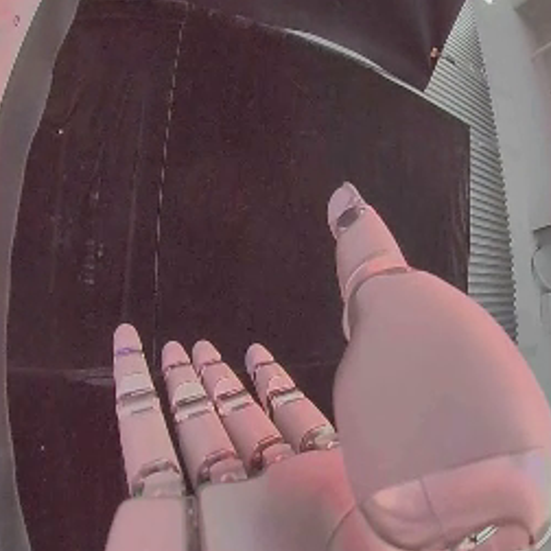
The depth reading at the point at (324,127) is 887 millimeters.
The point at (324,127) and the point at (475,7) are 1787 millimeters apart.
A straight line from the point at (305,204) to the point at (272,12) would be 506 millimeters long.
